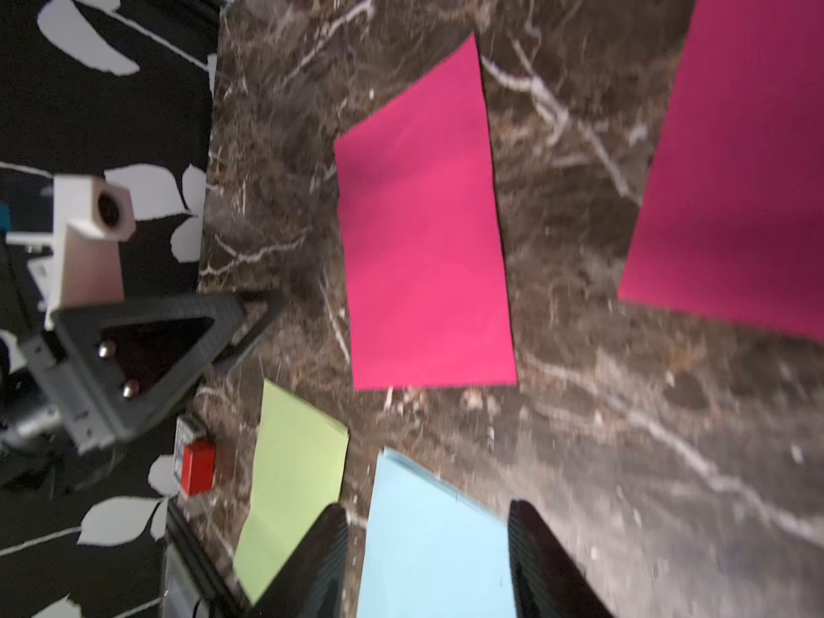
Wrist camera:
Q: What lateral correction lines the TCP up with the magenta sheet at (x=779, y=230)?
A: I'd say 0.141 meters to the right.
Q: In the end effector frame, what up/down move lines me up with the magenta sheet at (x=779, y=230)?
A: Should be 0.055 meters up.
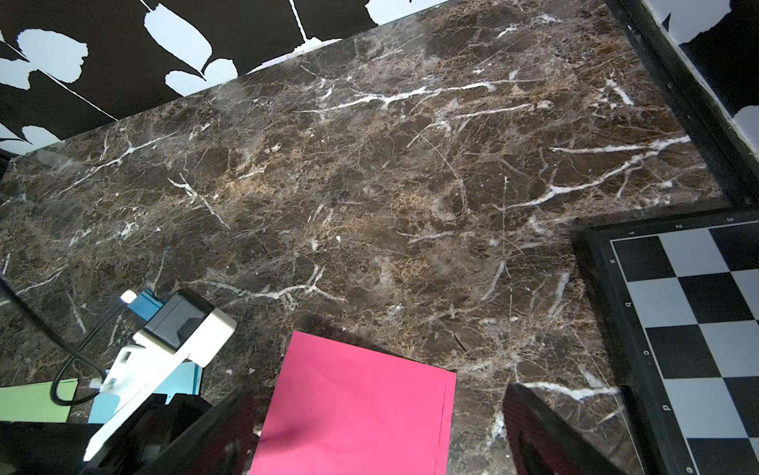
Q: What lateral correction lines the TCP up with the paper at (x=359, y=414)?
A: I'd say 0.015 meters to the left.
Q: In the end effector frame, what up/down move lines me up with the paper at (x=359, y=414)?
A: Should be 0.141 meters down.
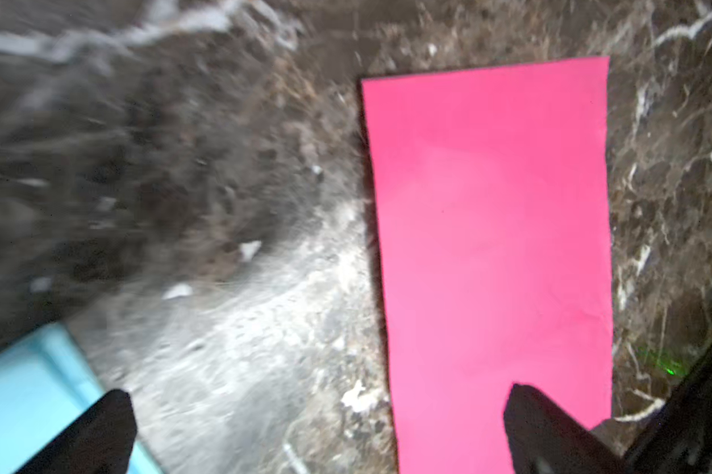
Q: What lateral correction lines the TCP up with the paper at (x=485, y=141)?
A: I'd say 0.083 meters to the right.
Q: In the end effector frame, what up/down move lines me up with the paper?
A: Should be 0.023 meters up.
